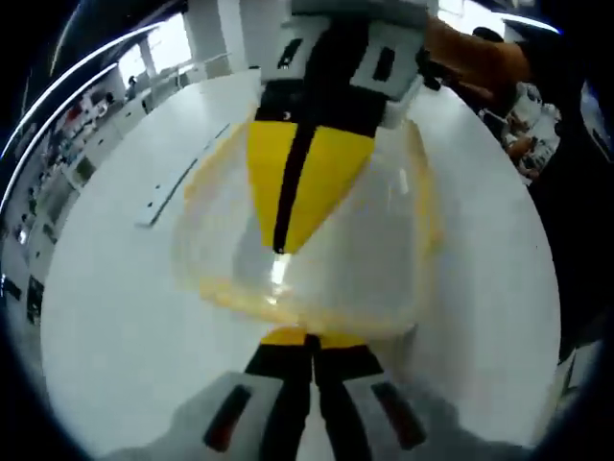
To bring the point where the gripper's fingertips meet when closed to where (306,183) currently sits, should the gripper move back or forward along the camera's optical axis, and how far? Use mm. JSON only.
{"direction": "back", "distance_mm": 45}

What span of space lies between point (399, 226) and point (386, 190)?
0.159ft

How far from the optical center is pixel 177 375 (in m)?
0.126

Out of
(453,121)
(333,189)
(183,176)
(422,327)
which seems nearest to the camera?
(333,189)

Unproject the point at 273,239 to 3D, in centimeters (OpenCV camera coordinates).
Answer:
(-1.6, 0.4, 9.1)

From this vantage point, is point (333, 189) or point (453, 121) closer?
point (333, 189)

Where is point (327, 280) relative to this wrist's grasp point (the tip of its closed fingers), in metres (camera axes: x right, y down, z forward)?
(0.017, -0.007, 0.045)

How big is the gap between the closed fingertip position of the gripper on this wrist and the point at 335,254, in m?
0.069

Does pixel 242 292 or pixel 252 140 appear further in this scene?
pixel 242 292

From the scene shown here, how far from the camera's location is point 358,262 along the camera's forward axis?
175 millimetres

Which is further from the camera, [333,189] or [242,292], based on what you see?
[242,292]

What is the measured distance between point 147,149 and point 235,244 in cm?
43.7

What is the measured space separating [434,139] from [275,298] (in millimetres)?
340

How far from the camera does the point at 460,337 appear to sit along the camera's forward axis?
12.5cm

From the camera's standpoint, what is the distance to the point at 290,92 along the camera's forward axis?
0.246 feet

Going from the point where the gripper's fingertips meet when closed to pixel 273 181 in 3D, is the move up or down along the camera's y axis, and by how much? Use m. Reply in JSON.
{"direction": "up", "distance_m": 0.071}

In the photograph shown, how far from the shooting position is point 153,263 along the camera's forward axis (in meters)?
0.192

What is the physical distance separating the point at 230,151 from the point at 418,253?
0.294 meters

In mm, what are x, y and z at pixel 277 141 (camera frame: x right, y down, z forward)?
(-14, -37, 79)

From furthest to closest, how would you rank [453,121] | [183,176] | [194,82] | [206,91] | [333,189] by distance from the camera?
[194,82], [206,91], [453,121], [183,176], [333,189]

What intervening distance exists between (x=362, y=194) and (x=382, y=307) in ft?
0.401

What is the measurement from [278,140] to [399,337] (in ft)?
0.536

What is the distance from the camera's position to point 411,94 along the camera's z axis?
0.071 m

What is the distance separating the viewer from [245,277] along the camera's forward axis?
178 mm

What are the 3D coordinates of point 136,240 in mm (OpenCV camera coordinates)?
(-253, 16, 213)

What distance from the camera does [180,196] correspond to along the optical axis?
24.4cm

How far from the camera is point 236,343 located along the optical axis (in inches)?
5.74
